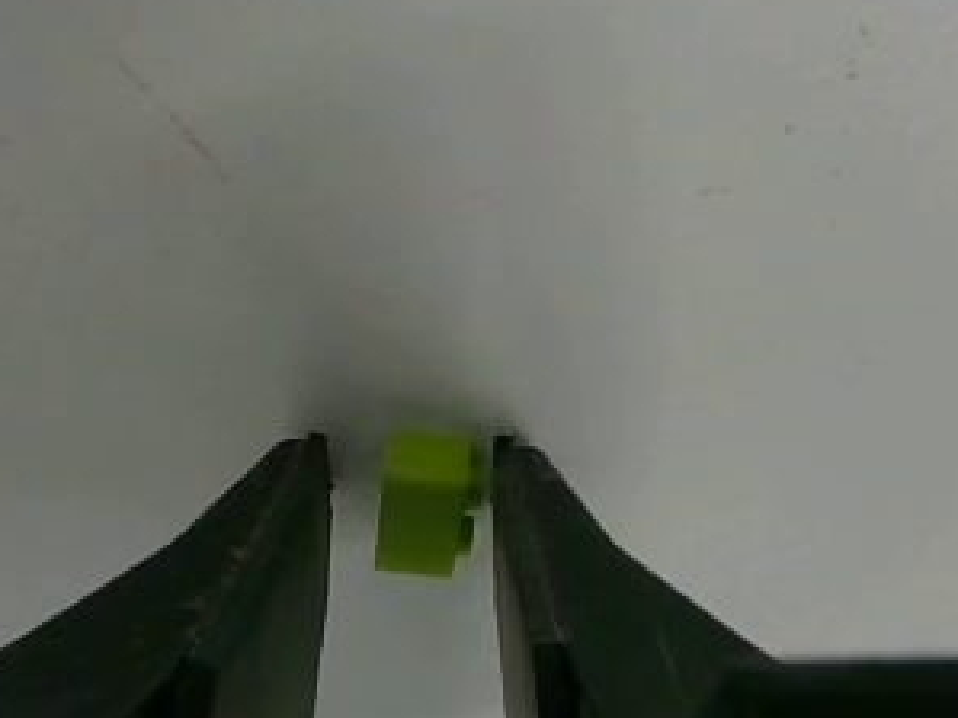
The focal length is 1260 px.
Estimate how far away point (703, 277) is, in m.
0.132
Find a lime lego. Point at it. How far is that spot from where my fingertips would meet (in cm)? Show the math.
Where the fingertips would meet: pixel (406, 472), depth ≈ 14.9 cm
Lime lego: pixel (427, 501), depth ≈ 14.4 cm
Forward = object depth - fingertip depth = 14.4 - 14.9 = -0.5 cm
Right of the fingertips ≈ 0.3 cm
Down from the fingertips ≈ 0.3 cm
Straight-line distance = √(forward² + right² + down²) = √((-0.5)² + 0.3² + 0.3²) = 0.7 cm
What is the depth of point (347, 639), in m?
0.165
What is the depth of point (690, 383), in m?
0.140
